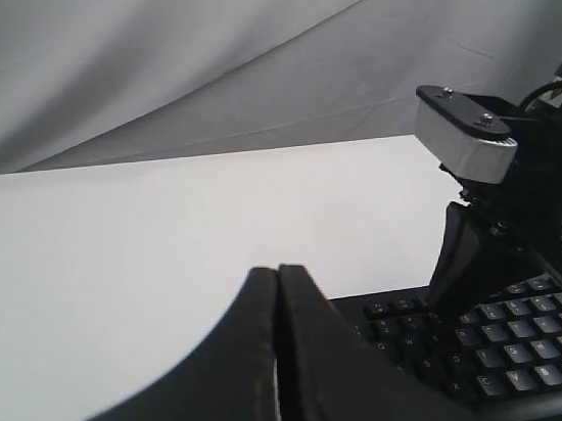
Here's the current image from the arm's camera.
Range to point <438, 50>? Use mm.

1019 mm

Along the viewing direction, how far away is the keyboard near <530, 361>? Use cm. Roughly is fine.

33 cm

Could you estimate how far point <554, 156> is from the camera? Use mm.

247 mm

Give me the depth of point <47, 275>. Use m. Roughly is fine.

0.44 m

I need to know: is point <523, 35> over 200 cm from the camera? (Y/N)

N

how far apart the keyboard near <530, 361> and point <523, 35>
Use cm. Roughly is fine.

87 cm

